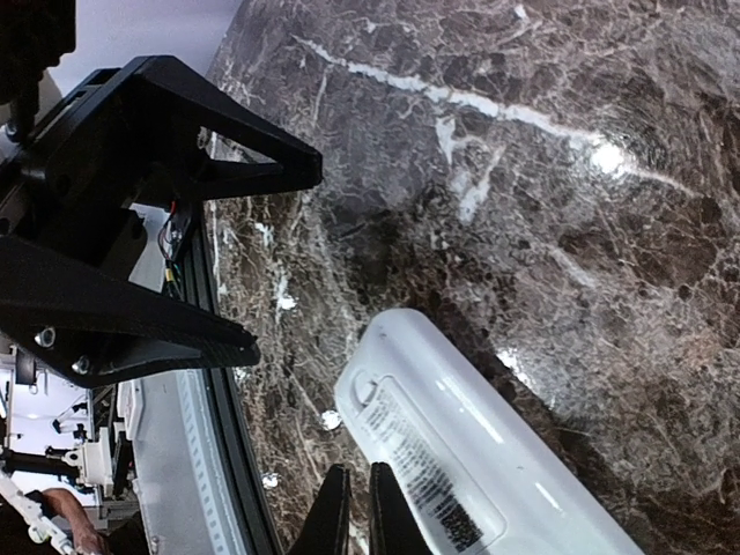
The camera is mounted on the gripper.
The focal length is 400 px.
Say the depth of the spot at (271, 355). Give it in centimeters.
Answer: 21.5 cm
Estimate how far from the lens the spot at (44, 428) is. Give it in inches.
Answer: 99.9 in
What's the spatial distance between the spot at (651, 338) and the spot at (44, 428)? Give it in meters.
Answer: 3.962 m
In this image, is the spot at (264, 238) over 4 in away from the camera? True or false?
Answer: True
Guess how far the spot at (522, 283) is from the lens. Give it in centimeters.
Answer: 10.7 cm
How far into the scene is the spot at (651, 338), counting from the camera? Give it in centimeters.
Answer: 7.6 cm
